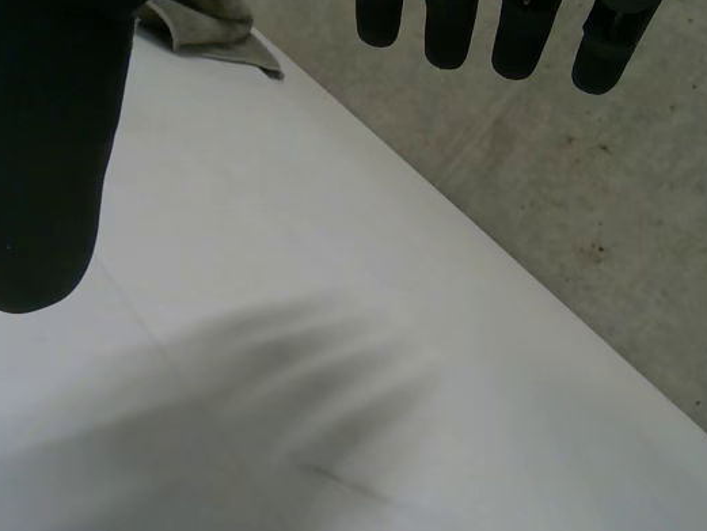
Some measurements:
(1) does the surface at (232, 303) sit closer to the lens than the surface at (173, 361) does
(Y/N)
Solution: N
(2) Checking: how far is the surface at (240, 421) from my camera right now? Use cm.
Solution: 21.1cm from the camera.
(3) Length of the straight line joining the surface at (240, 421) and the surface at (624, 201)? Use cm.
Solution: I get 55.2cm.
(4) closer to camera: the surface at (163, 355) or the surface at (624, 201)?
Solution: The surface at (163, 355) is closer.
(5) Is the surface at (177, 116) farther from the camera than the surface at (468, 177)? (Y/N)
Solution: N
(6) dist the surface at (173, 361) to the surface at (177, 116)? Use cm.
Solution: Roughly 24.5cm in a straight line.
